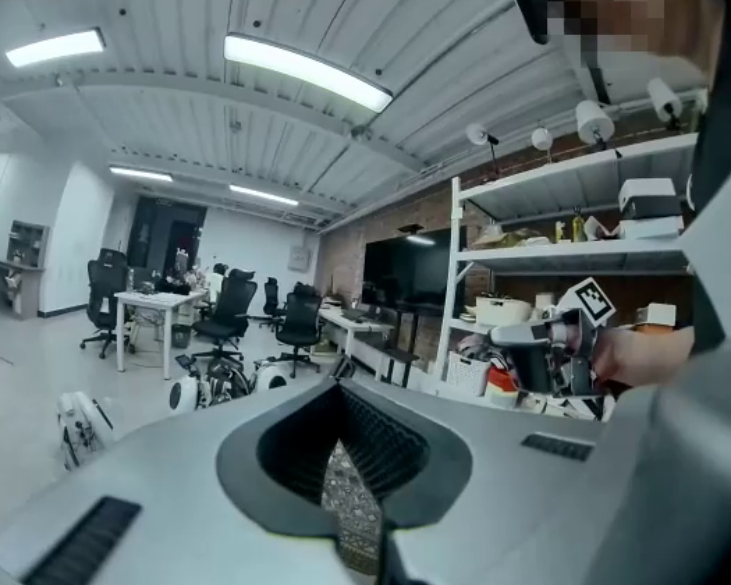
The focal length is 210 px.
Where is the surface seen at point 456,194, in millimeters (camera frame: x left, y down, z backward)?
(-649, -677, -1343)

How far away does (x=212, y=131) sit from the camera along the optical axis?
1.835 m

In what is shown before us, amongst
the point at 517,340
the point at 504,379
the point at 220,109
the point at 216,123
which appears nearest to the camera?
the point at 517,340

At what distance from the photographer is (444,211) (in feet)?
7.326

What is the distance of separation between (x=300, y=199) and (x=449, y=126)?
285.5 centimetres

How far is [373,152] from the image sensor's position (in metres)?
2.133

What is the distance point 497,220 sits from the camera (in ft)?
5.355

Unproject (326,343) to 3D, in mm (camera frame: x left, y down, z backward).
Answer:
(670, 897, -3595)

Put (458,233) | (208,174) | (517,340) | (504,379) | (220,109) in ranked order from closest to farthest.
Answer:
(517,340), (504,379), (458,233), (220,109), (208,174)

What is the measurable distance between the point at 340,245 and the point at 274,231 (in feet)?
5.896

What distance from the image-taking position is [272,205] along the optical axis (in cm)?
410.3

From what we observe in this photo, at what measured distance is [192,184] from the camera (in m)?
2.972

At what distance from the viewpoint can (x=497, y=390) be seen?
99.5 centimetres

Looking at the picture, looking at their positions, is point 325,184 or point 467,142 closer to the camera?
point 467,142

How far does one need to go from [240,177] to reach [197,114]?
1.541m

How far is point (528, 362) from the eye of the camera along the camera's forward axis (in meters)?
0.252

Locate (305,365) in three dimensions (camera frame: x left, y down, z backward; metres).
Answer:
(0.802, 1.015, -2.743)

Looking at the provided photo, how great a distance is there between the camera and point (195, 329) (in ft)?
6.043

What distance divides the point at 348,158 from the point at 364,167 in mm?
318

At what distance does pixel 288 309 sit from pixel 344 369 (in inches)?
49.48

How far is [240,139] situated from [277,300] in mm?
3375

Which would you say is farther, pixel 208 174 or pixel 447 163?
pixel 208 174

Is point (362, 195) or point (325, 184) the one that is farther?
point (362, 195)
